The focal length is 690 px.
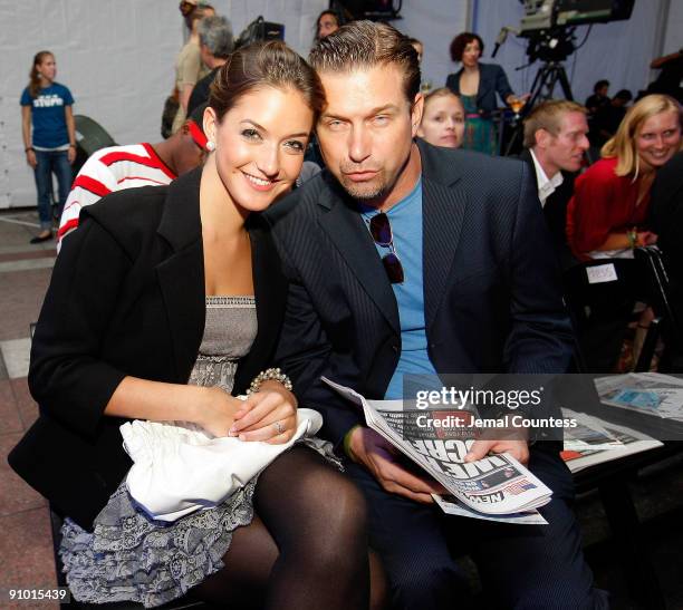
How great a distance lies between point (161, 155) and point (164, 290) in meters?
1.17

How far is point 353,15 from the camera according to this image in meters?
8.37

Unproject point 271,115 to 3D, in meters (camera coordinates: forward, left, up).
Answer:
(1.61, 0.16, 0.45)

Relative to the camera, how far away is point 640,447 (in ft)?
6.97

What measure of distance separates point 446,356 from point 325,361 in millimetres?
359

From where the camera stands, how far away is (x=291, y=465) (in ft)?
5.15

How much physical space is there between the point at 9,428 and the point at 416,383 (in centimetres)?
211

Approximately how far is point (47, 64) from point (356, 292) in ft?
20.4

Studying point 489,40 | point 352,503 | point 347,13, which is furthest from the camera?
point 489,40

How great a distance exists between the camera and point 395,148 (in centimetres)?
184

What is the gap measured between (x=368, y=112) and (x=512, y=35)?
908 cm

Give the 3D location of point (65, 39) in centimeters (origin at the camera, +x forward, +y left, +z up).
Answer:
(742, 299, 288)

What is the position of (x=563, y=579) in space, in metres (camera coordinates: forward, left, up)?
(1.58, -0.51, -0.63)

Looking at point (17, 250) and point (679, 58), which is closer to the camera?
point (17, 250)

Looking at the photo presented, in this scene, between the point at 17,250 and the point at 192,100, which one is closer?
the point at 192,100

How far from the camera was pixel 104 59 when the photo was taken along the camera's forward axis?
7668mm

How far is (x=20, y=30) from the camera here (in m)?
7.20

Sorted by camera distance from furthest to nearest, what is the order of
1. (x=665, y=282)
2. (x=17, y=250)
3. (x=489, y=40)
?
(x=489, y=40), (x=17, y=250), (x=665, y=282)

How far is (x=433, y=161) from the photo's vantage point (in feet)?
6.64

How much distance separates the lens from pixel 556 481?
1824mm

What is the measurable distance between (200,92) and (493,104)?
402cm

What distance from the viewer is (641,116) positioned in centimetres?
388

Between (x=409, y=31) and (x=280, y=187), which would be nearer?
(x=280, y=187)
